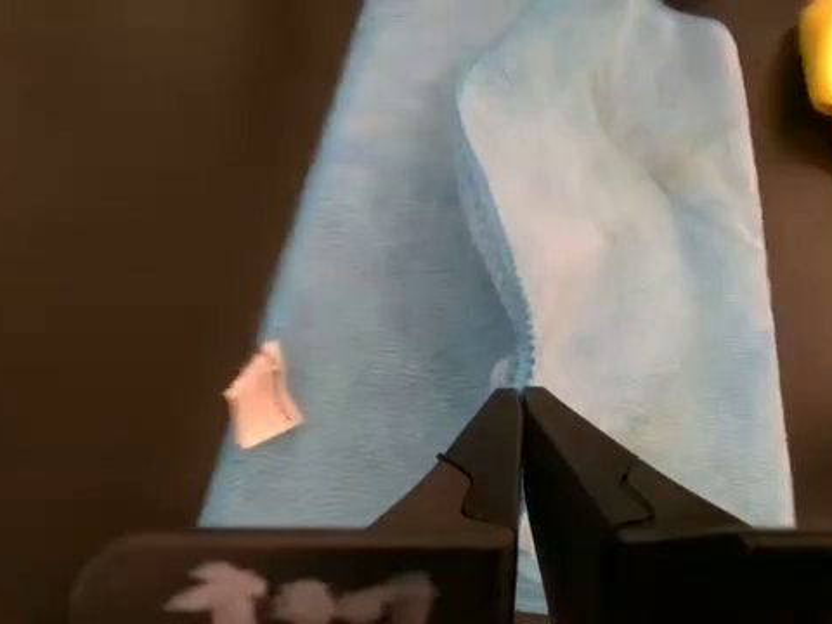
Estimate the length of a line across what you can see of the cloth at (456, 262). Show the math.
Real size: about 17.9 cm
Edge pixels: (284, 263), (762, 261)
Apparent size = sqrt((762 - 284)^2 + (263 - 261)^2) = 478 px
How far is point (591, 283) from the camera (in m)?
0.196
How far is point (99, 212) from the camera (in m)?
0.176
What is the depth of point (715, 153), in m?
0.229
